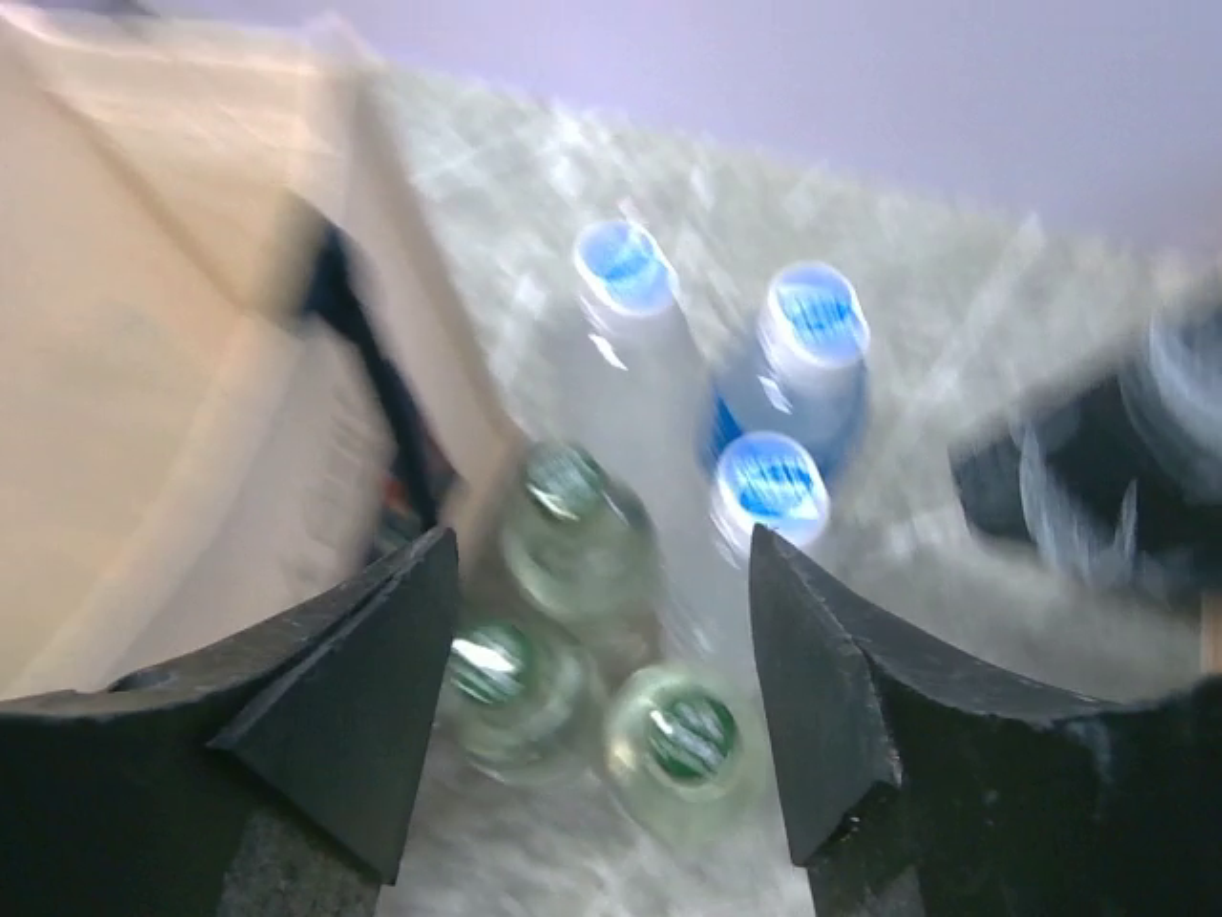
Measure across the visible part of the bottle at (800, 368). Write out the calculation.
Actual size ≈ 5.1 cm
Endpoints: (729, 360), (865, 377)
Size in pixels = √((865 - 729)² + (377 - 360)²) = 137 px
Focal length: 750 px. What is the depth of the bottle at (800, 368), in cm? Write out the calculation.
Distance = focal length · actual size / size in pixels = 750 · 5.1 / 137 = 27.9 cm
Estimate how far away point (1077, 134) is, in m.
0.47
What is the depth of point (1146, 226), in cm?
50.0
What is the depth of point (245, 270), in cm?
35.8
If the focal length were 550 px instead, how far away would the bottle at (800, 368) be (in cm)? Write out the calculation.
Distance = focal length · actual size / size in pixels = 550 · 5.1 / 137 = 20.5 cm
